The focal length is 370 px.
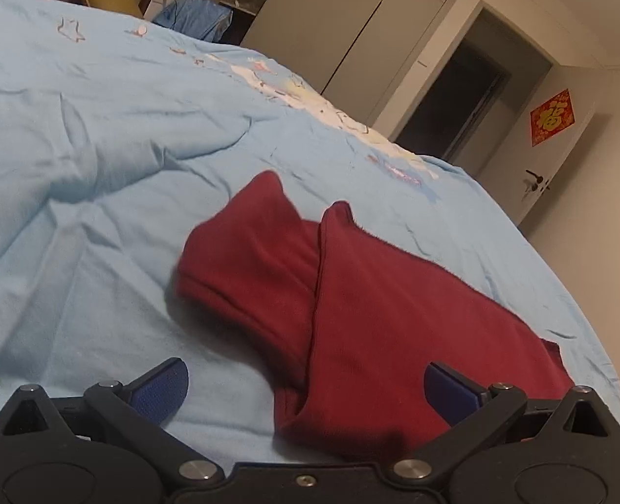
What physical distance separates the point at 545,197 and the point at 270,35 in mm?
2744

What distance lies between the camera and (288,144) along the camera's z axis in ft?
1.901

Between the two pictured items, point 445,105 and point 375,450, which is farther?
point 445,105

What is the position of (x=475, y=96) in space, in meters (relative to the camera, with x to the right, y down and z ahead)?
(2.175, -2.093, 4.200)

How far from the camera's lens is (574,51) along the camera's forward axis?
2.345 metres

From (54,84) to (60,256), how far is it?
0.271 meters

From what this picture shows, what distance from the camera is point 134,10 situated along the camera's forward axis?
57.69 inches

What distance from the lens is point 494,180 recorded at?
8.955 ft

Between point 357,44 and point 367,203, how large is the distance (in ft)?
9.287

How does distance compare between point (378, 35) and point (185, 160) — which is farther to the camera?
point (378, 35)

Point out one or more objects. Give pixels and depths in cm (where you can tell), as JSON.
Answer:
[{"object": "red garment", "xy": [380, 321]}, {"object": "light-blue bedspread", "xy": [33, 194], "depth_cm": 15.8}]

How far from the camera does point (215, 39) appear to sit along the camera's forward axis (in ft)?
8.280

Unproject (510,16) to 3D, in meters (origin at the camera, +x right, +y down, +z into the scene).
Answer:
(1.775, -2.141, 2.401)

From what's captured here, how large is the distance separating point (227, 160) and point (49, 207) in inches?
8.57

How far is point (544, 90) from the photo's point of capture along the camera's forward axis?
2.468 metres

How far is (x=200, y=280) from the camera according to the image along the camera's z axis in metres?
0.178

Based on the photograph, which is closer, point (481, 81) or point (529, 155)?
point (529, 155)

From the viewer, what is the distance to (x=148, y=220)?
21.0cm
